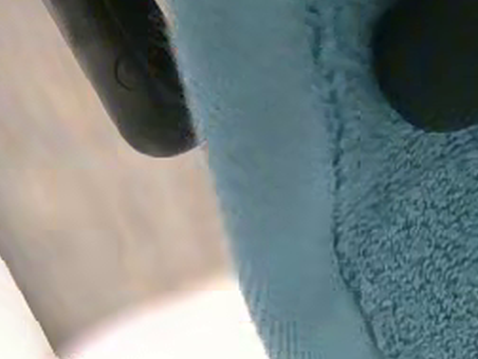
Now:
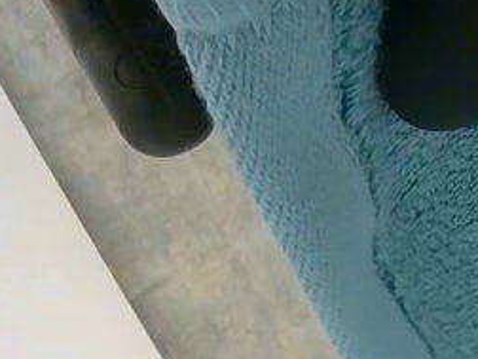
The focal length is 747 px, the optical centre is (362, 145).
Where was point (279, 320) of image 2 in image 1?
[126, 241]
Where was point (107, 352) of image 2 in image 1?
out of view
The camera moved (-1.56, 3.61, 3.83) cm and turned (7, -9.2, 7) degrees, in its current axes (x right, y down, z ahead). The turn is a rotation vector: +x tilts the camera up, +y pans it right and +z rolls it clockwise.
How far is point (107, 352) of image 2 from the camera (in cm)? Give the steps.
In image 1: out of view, so can't triangulate
Depth by eye: about 52.2 cm
